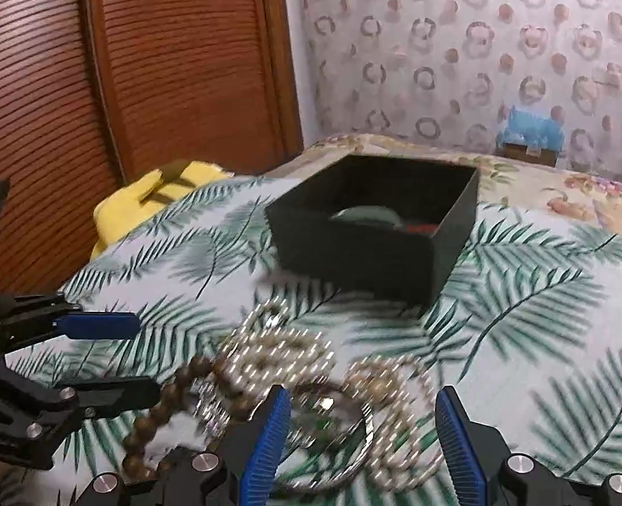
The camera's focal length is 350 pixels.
From this vantage point, how far off is the spot at pixel (x=607, y=122)? [mm] A rough figure will do.
1333 millimeters or so.
What's the straight distance from the spot at pixel (x=607, y=122) over to the spot at pixel (x=374, y=455)? [mm] A rough figure will do.
About 2145 millimeters.
The spot at pixel (x=354, y=438) — depth? [mm] A rough figure will do.
It's about 153 millimeters away.
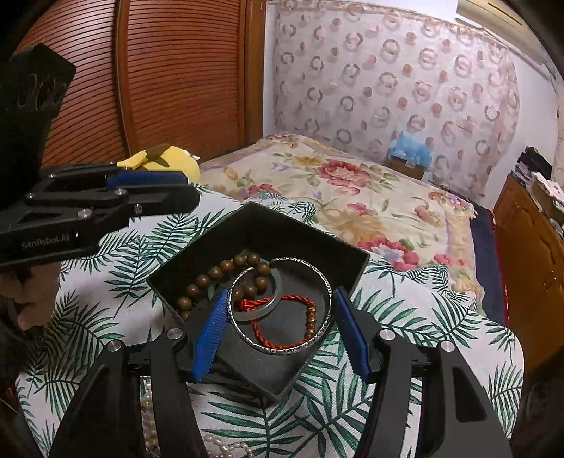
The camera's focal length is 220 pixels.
From this vantage point, how far off is the spot at pixel (x=353, y=224)? [mm] A rough figure will do.
717 millimeters or so.
What's the straight distance from the spot at pixel (x=465, y=280) over to the spot at pixel (x=106, y=139)? [mm] A rough figure will do.
About 1414 millimeters.
The spot at pixel (x=429, y=88) — depth? [mm] A rough figure will do.
It's about 1115 millimeters away.
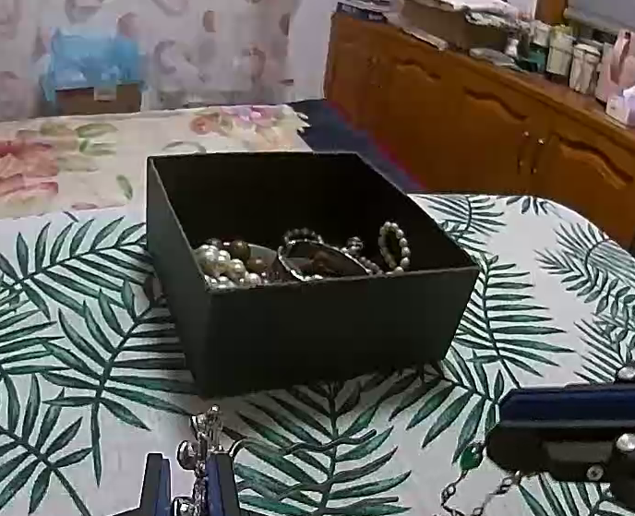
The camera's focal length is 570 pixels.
From this vantage point, how far off is the spot at pixel (x=438, y=189)? [mm] A rough figure will do.
1877 millimeters or so.
What's the straight distance from the spot at pixel (x=602, y=510) over to the spot at pixel (x=524, y=123)? [mm] A rough figure will do.
About 1492 millimeters.
The spot at pixel (x=491, y=346) — depth? [mm] A rough figure will do.
It's about 300 millimeters away.
